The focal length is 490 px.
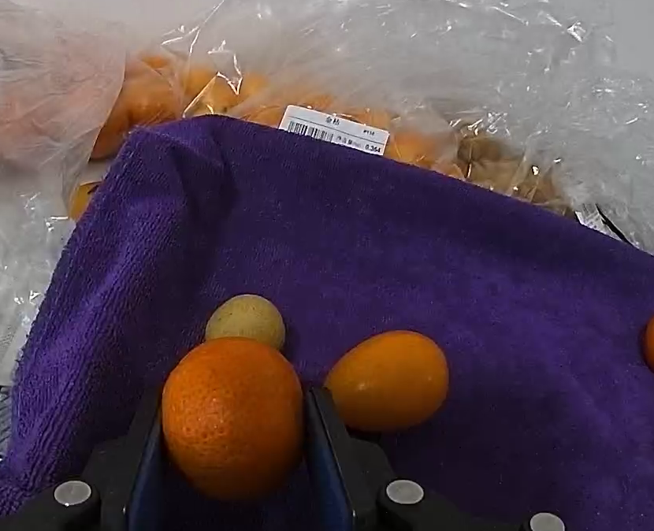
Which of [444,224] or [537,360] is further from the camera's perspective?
[444,224]

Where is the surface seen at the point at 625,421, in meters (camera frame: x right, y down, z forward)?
(0.145, 0.070, 0.190)

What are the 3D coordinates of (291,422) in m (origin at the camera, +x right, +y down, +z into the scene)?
(-0.007, 0.034, 0.102)

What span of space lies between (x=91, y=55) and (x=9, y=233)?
118mm

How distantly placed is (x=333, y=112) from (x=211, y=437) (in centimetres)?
20.7

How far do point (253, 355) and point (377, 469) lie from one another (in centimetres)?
3.9

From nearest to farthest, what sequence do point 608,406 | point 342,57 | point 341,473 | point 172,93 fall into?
point 341,473 → point 608,406 → point 172,93 → point 342,57

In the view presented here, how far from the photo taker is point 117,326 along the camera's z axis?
119 millimetres

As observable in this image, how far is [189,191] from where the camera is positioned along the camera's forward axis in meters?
0.17

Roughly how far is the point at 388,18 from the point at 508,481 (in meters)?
0.26

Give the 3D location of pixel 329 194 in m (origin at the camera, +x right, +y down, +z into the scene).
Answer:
(0.002, -0.033, 0.224)

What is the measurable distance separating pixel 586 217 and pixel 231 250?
0.22m

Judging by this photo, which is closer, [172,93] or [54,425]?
[54,425]

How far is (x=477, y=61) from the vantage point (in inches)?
11.64

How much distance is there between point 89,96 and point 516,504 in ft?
0.79

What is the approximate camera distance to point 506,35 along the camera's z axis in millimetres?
297

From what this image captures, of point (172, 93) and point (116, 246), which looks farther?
point (172, 93)

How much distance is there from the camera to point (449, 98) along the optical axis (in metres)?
0.30

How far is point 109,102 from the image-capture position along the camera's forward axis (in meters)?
0.19

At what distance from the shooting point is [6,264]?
154mm

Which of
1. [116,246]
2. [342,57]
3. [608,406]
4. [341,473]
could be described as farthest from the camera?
[342,57]

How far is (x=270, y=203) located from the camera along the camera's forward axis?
8.47 inches

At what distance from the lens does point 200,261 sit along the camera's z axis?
0.17 metres
